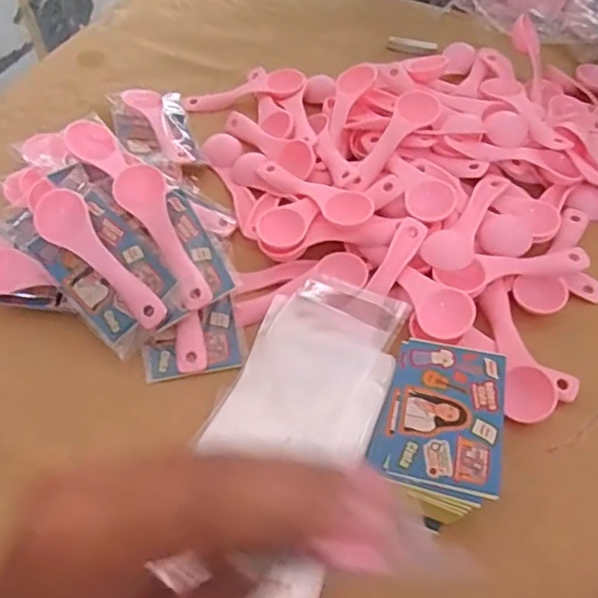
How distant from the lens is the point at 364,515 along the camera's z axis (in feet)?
0.604

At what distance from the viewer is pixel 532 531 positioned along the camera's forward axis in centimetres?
34.6

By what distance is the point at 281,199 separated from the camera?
19.00 inches

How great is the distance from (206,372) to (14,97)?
342 mm

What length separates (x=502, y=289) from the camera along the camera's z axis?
43.4cm

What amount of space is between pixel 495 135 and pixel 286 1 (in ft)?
1.050

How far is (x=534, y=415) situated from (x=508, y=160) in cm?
21.6

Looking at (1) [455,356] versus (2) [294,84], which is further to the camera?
(2) [294,84]

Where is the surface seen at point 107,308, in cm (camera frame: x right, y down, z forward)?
(-12.8, 0.7, 41.3)

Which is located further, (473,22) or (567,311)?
(473,22)

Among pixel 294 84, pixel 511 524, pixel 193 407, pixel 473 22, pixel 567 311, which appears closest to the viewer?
pixel 511 524

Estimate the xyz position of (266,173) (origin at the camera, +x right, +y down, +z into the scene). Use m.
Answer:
(-0.026, -0.101, 0.495)

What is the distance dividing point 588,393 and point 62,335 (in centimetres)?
34.9

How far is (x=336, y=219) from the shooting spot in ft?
1.452

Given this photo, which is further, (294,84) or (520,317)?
(294,84)

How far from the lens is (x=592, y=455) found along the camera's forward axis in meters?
0.373

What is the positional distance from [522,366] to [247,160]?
269 mm

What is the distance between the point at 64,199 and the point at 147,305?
0.092m

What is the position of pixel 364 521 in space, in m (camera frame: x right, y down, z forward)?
(0.019, 0.066, 0.184)

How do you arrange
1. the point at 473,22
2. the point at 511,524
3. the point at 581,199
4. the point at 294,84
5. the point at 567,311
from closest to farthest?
the point at 511,524 < the point at 567,311 < the point at 581,199 < the point at 294,84 < the point at 473,22

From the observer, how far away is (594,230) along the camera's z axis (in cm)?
48.1

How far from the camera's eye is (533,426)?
384mm

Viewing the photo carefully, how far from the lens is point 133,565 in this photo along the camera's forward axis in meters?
0.183
